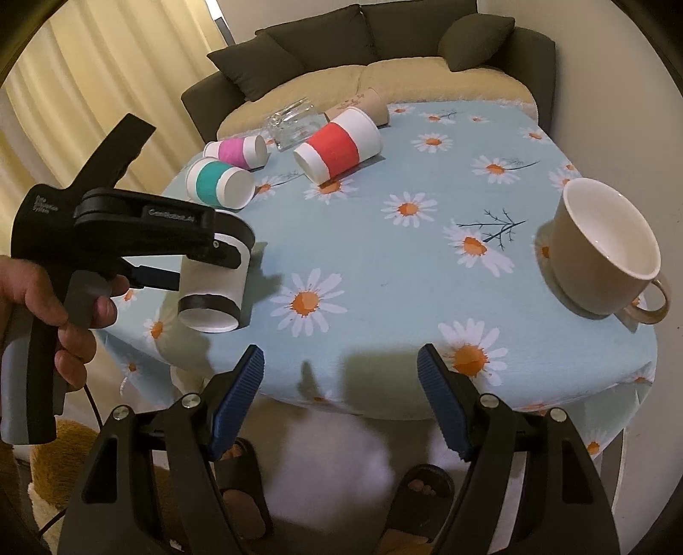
[request] Range to pixel (226, 429)?
[reply] 7.1 cm.
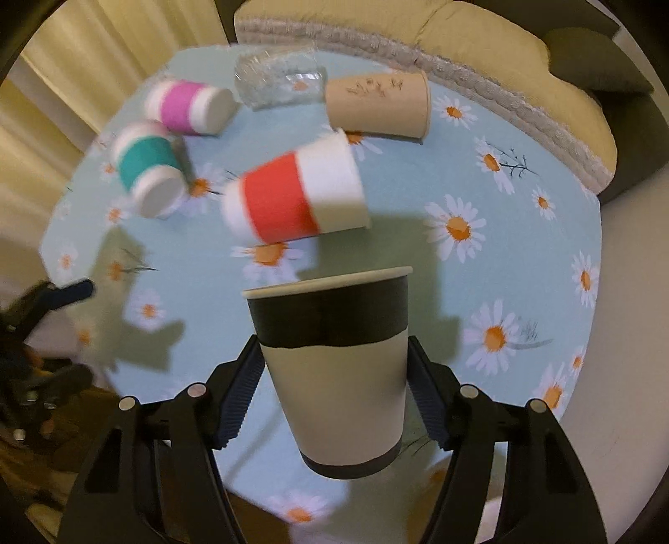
[request] Range to pixel (506, 435)?
[reply] 5.6 cm.
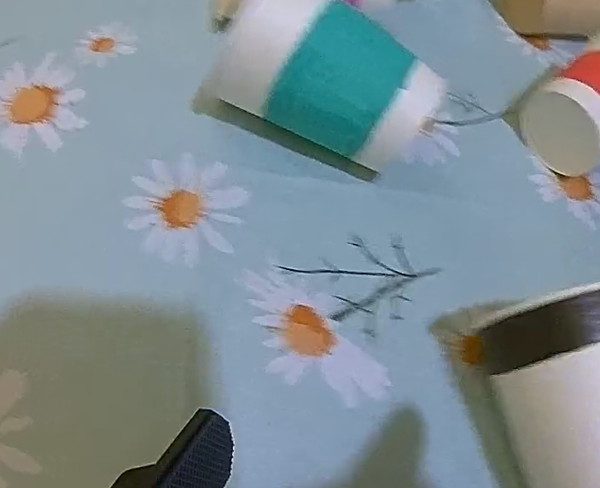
[request] Range to pixel (457, 128)?
[reply] 27.9 cm.
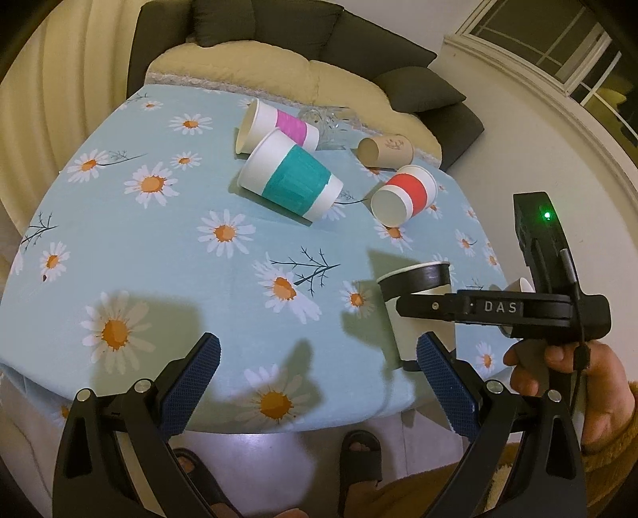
[request] Range to pixel (477, 198)?
[reply] 79.8 cm.
